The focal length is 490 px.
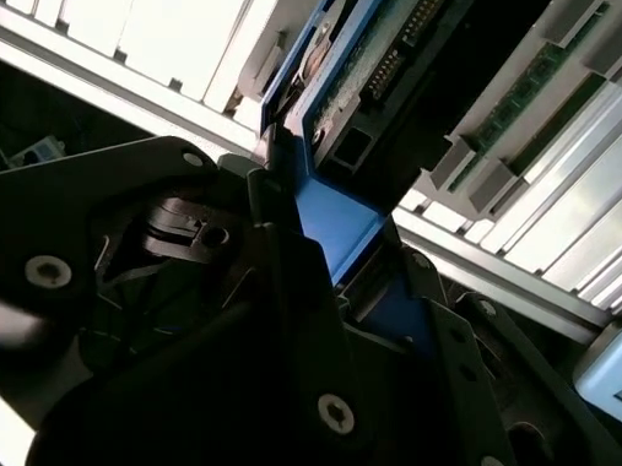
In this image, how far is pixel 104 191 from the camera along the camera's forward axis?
86 millimetres

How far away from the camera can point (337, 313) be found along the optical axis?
3.38 inches

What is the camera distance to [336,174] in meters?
0.127

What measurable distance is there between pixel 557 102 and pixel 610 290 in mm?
188

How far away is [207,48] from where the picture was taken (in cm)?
30.5

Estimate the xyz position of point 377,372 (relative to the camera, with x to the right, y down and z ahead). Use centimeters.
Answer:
(1.2, 2.5, 8.8)

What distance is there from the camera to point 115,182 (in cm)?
9.0

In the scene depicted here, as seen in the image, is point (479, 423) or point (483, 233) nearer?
point (479, 423)

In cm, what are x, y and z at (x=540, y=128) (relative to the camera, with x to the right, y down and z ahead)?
(15.3, -7.0, 33.0)

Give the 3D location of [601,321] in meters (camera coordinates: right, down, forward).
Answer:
(0.253, 0.077, 0.441)

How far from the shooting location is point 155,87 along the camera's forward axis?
0.318 metres

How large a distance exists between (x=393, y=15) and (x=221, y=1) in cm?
20.1

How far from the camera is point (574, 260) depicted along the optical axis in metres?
0.403

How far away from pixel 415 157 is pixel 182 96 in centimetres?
24.1

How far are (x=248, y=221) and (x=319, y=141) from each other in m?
0.037

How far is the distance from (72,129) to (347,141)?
4.128 ft

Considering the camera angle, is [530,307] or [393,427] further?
[530,307]

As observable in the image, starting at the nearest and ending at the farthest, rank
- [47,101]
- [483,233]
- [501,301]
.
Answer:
[483,233], [501,301], [47,101]

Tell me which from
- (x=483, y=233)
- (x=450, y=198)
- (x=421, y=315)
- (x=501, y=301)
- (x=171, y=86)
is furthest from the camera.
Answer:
(x=501, y=301)

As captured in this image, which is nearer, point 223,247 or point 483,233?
point 223,247

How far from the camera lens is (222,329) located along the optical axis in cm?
7.9

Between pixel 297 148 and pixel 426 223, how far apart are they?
25.4 centimetres

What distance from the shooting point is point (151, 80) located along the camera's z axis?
31.5cm
